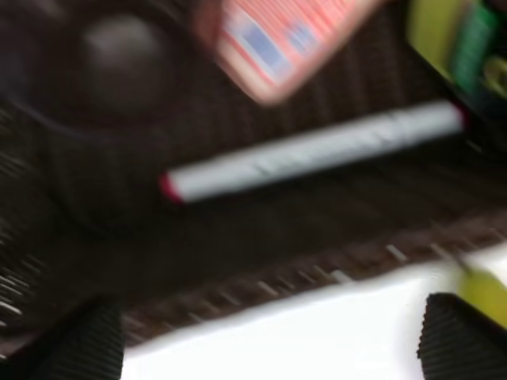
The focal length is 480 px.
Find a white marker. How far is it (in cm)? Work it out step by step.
Pixel: (317, 153)
Endpoints: (162, 190), (462, 114)
Size in pixels = sqrt((462 - 162)**2 + (190 - 114)**2) = 309 px
Actual size ~ 16.3 cm
Distance = focal length * actual size / size in pixels = 480 * 16.3 / 309 = 25.3 cm
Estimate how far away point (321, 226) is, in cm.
20.4
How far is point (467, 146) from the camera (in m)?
0.262
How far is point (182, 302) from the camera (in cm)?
17.6
